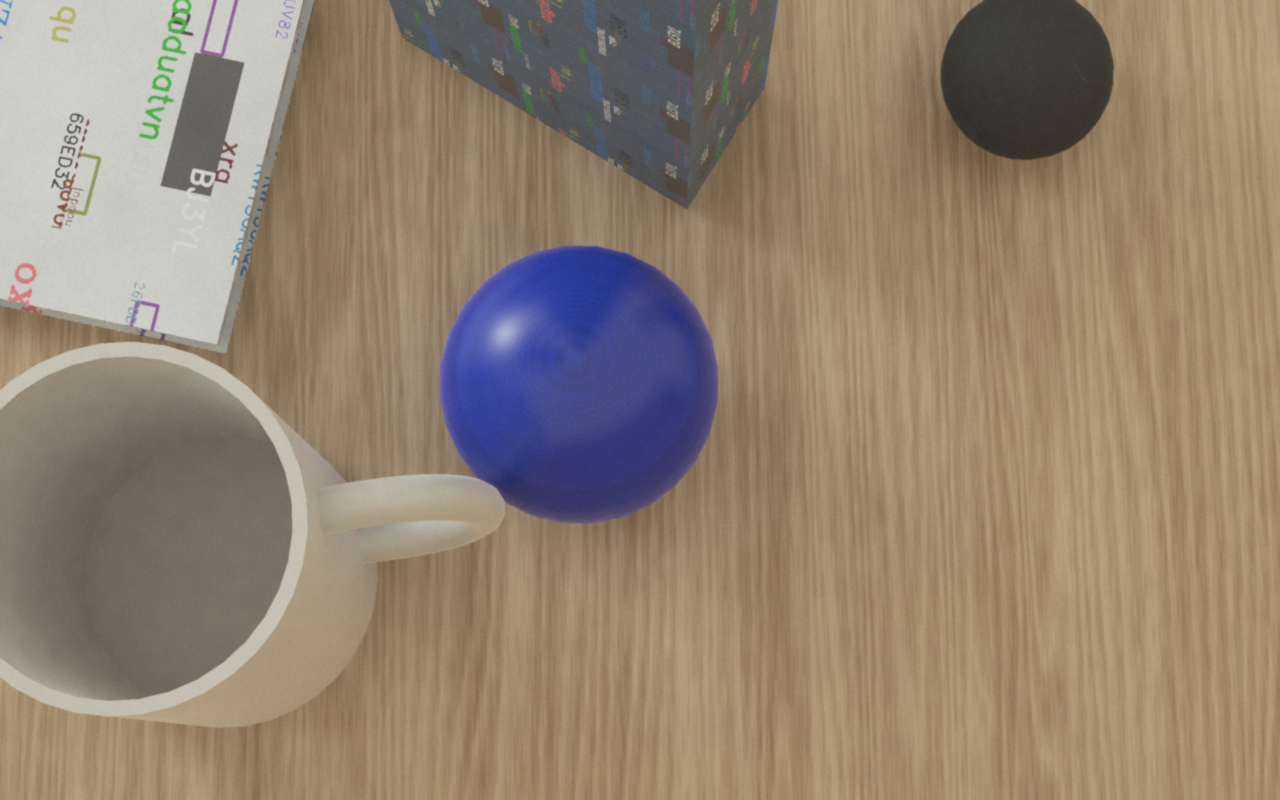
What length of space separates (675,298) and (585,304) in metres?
0.025

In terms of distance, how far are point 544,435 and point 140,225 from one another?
0.131m

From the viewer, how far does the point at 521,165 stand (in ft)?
1.899

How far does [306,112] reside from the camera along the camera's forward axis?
582 mm

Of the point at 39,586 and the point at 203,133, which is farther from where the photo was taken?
the point at 203,133

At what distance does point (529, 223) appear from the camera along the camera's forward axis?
22.69 inches

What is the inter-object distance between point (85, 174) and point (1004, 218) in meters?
0.235

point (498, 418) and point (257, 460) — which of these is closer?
point (498, 418)

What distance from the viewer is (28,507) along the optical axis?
0.502 metres

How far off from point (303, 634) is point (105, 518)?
105 millimetres

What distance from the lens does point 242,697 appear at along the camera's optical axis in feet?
1.579

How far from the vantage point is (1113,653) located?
1.827 ft

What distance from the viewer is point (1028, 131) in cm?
54.5

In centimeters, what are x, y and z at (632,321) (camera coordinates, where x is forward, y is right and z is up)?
(50.8, -0.2, 1.8)

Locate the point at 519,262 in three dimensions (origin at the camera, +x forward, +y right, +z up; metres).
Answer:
(0.526, -0.028, 0.032)

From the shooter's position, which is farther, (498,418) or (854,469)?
(854,469)

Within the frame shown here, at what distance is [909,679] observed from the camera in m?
0.556
